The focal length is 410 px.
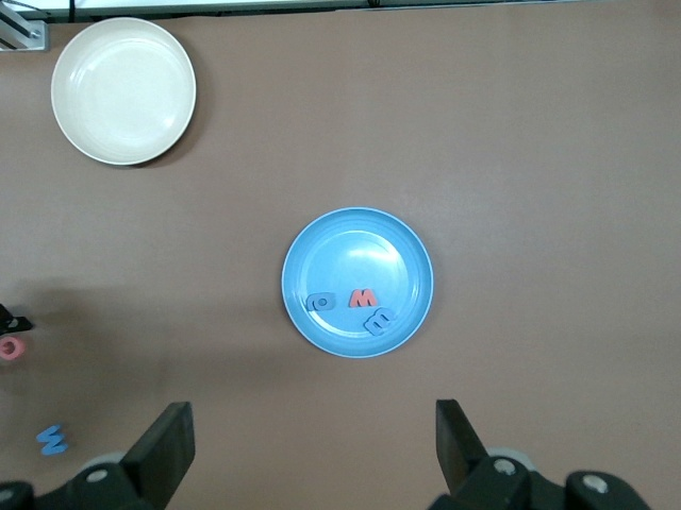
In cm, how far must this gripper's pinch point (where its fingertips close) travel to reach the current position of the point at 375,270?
40.0

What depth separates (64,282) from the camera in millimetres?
578

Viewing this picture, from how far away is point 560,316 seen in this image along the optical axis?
21.83 inches

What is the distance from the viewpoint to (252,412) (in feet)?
1.861

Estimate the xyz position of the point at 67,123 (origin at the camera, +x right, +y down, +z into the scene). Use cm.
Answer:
(-37.9, -18.4, 56.2)

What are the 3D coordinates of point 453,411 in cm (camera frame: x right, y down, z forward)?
(3.7, 5.1, 13.5)

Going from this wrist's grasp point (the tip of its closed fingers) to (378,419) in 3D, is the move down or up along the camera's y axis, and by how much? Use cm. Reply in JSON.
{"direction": "down", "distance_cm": 16.3}

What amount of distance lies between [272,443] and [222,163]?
395mm

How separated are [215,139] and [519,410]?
0.560m

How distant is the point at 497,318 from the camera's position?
557 millimetres

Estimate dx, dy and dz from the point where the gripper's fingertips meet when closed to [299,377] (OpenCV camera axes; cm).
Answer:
(-4.9, 10.7, 40.2)

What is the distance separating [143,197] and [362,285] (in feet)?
1.085

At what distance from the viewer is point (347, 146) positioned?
22.29 inches

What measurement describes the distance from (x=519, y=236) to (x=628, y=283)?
159 mm

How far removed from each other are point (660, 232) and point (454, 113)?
1.052 ft

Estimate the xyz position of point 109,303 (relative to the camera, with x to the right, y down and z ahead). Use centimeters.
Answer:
(-32.9, 6.6, 57.5)

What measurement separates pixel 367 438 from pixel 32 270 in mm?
528

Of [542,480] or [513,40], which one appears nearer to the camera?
[542,480]

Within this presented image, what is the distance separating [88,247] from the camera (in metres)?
0.577

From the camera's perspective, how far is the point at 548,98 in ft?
1.830

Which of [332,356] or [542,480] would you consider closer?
[542,480]

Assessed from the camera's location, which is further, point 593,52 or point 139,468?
point 593,52

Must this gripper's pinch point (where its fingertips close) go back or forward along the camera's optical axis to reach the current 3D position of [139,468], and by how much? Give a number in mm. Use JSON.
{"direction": "back", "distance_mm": 51}

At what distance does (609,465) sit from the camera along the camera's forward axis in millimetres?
550

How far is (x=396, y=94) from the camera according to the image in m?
0.564
